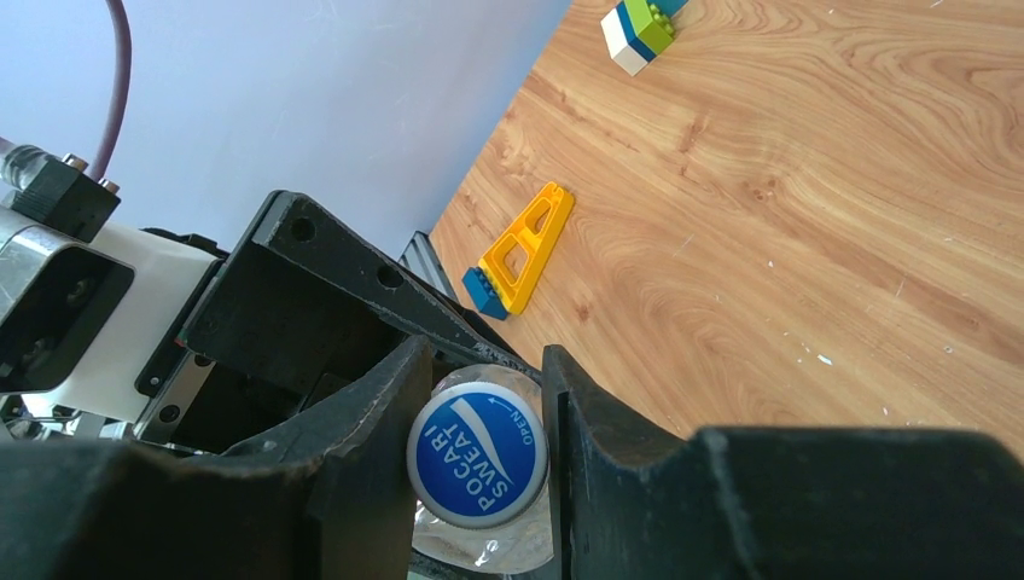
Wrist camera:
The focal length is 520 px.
Looking at the picture, what's the actual width of the bottle cap? Roughly is fine.
1 inch
How far away does the bottle cap sit from the point where this was shot?
A. 2 inches
B. 4 inches
B
